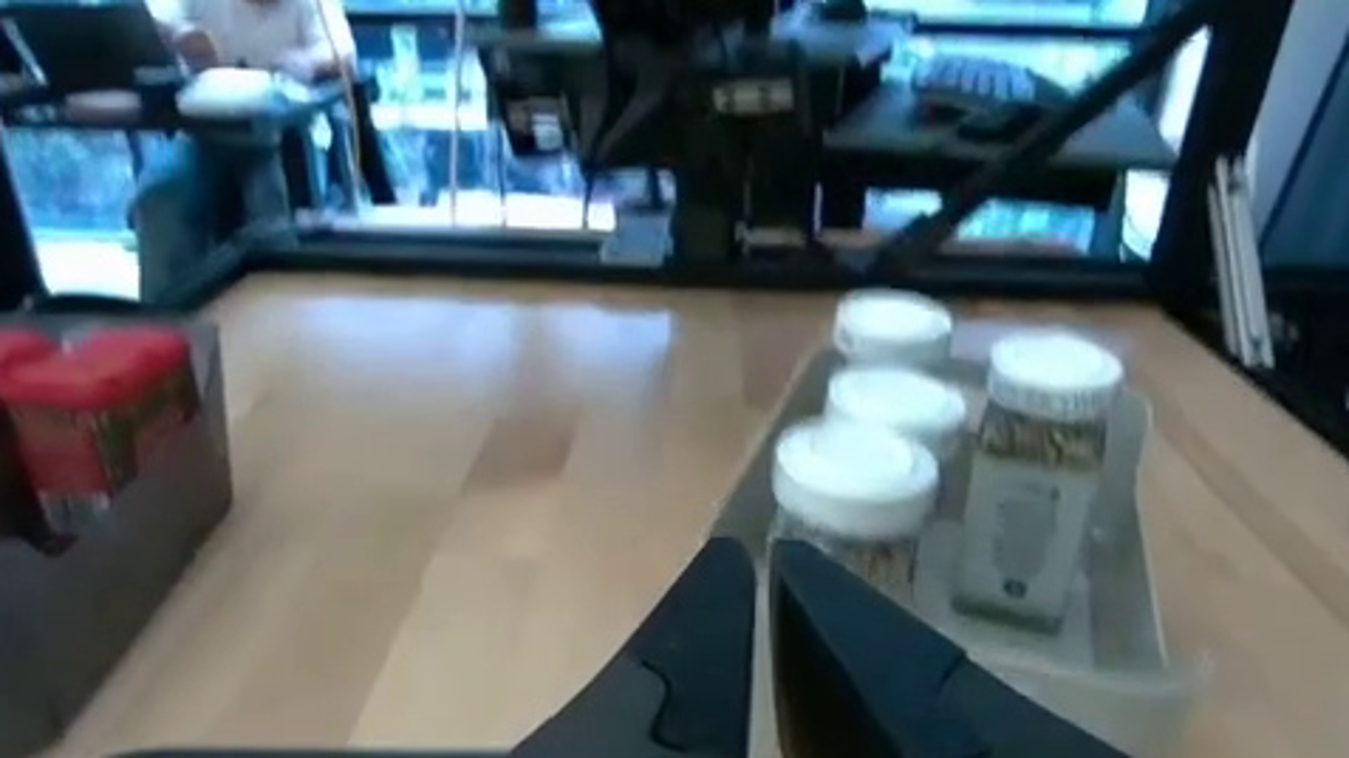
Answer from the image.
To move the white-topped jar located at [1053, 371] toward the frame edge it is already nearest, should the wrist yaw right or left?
left

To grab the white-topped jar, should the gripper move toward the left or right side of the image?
right

